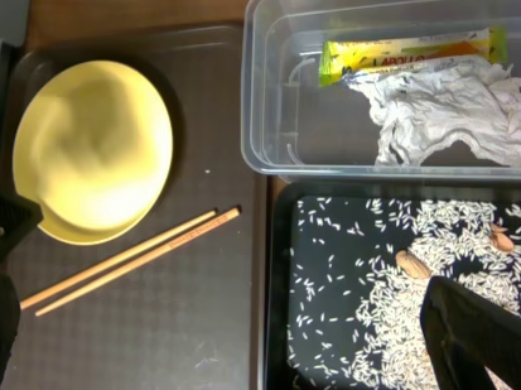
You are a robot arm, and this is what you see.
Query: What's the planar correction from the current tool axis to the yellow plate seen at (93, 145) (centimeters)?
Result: left by 12.7 and down by 9.1
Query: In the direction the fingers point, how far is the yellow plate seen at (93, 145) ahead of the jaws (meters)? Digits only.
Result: 0.321
